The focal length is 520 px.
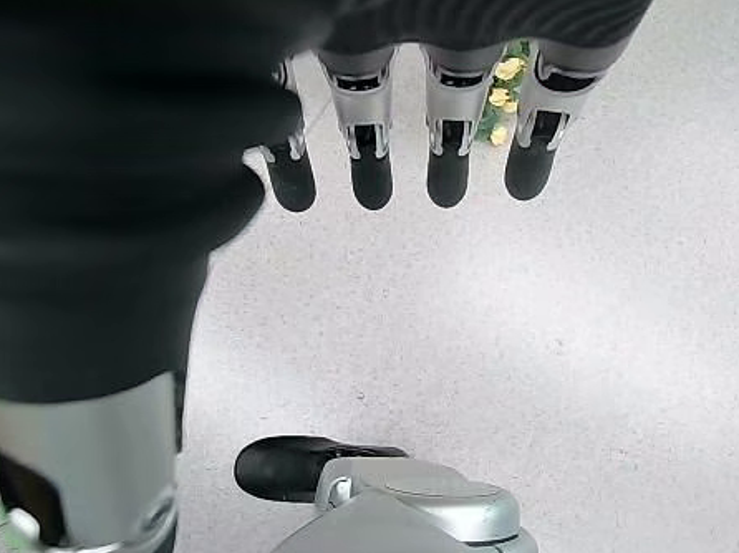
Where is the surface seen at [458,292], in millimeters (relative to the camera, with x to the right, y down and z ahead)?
(101, 18, 594)

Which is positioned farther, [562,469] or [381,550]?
[562,469]

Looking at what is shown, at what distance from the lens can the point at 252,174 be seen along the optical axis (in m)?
0.066

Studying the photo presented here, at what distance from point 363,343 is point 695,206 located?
42.0cm

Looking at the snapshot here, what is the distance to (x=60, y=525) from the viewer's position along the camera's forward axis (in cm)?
7.4

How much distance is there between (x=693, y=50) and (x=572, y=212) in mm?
278

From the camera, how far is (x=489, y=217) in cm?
62.4

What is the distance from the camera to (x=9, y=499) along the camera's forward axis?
0.072 m

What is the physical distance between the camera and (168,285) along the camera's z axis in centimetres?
6.2

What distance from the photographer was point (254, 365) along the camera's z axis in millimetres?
572

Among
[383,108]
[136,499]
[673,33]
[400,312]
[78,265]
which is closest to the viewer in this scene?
[78,265]

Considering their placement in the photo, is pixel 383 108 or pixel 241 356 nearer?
pixel 383 108

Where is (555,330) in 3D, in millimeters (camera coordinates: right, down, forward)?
(208, 60, 577)

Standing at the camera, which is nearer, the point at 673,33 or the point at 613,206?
the point at 613,206

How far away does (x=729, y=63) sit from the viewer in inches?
26.71

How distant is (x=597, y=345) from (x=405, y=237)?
24.7cm

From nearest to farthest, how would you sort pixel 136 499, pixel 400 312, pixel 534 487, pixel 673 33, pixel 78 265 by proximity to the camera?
1. pixel 78 265
2. pixel 136 499
3. pixel 534 487
4. pixel 400 312
5. pixel 673 33

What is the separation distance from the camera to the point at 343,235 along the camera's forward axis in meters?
0.621

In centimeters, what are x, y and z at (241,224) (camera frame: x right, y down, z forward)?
(-1.6, -0.6, 6.6)

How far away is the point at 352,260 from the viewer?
0.610 m

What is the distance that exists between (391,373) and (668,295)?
32.4cm

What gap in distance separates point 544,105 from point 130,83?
11.6 centimetres

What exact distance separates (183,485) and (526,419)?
369 millimetres
